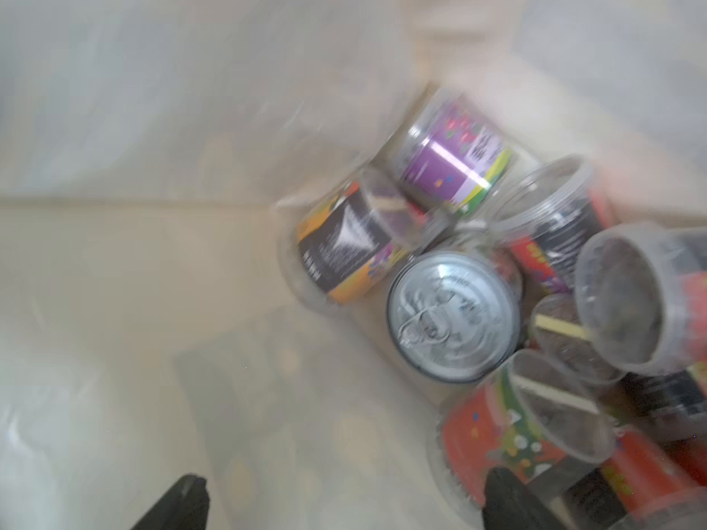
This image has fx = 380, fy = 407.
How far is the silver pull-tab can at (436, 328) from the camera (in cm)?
21.2
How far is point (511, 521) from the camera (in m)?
0.08
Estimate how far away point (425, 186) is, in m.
0.25
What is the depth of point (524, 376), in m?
0.18
